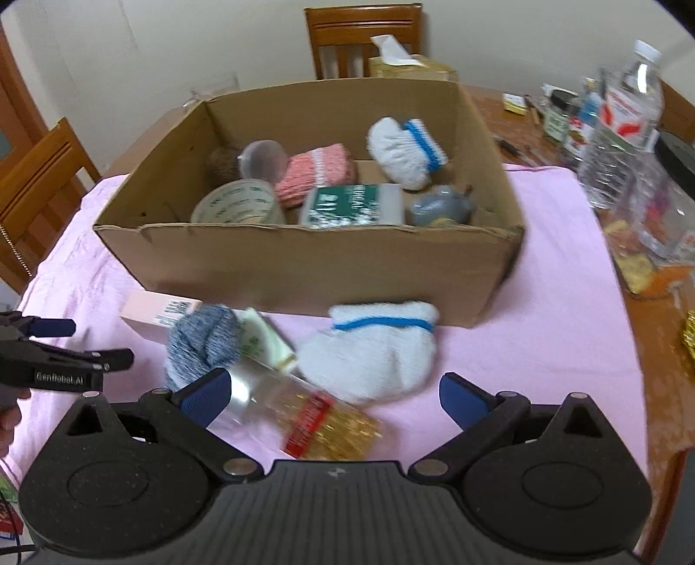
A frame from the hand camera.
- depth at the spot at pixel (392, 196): 25.4cm
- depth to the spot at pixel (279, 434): 16.1cm
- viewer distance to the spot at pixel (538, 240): 26.6cm
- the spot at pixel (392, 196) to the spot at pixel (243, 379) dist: 18.2cm
